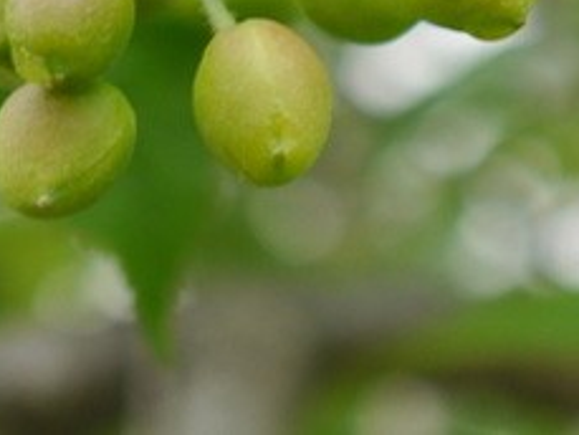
**Question:** Is the spot at (147,233) further away from the camera than the spot at (31,142)? (yes/no)
**Answer:** yes

**Question:** Is the spot at (135,236) further away from the camera than the green unripe cherry seen at (264,102)? (yes/no)
**Answer:** yes

**Question:** Let me know the depth of the spot at (269,153). Answer in millimetres. Answer in a sentence.
**Answer:** The depth is 206 mm.

